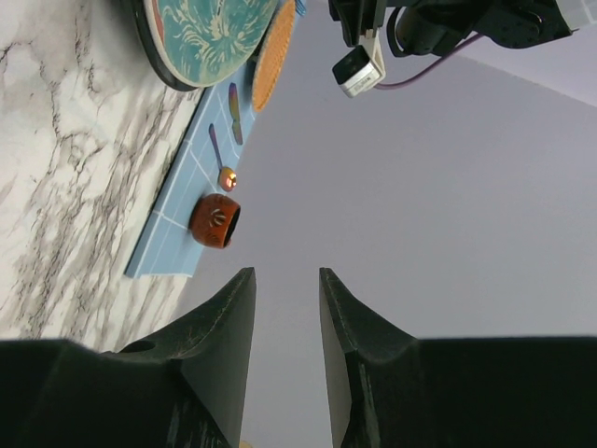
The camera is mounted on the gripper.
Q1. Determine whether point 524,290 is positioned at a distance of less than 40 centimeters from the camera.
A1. no

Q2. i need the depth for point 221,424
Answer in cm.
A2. 8.6 centimeters

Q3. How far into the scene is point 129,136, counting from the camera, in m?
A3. 0.280 meters

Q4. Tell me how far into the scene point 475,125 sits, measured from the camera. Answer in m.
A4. 0.778 meters

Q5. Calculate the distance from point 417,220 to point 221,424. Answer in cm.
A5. 70.9 centimeters

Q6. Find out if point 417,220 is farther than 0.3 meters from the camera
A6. yes

